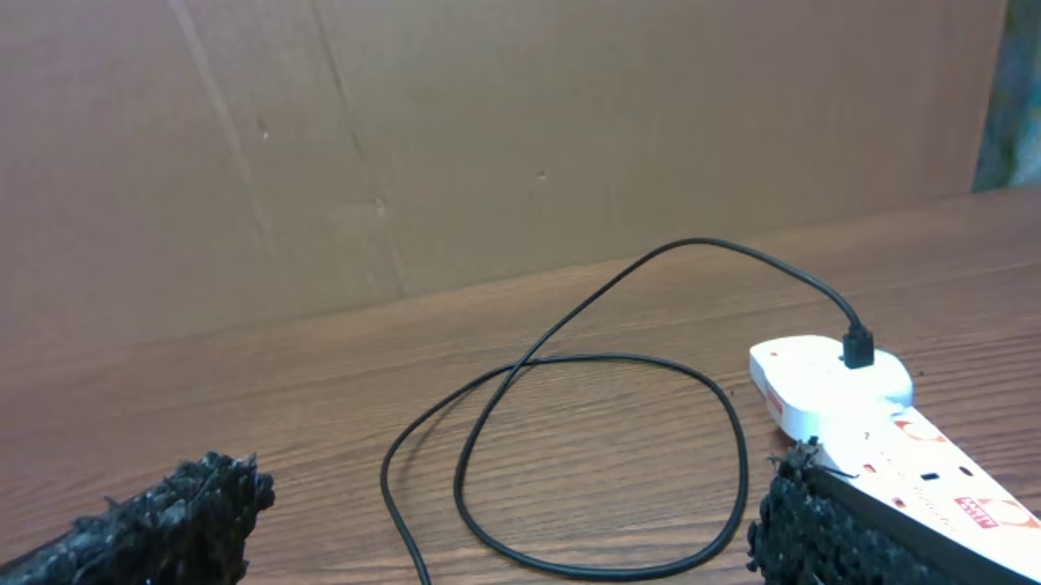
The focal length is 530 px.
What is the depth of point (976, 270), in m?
0.447
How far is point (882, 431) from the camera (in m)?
0.284
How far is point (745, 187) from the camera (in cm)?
59.1
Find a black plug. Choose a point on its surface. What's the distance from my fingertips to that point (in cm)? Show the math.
Where the fingertips would meet: at (514, 483), depth ≈ 9.5 cm
Black plug: at (858, 342), depth ≈ 27.9 cm
Forward = object depth - fingertip depth = 27.9 - 9.5 = 18.4 cm
Right of the fingertips ≈ 18.2 cm
Down from the fingertips ≈ -0.7 cm
Total distance = √(forward² + right² + down²) = √(18.4² + 18.2² + (-0.7)²) = 25.9 cm
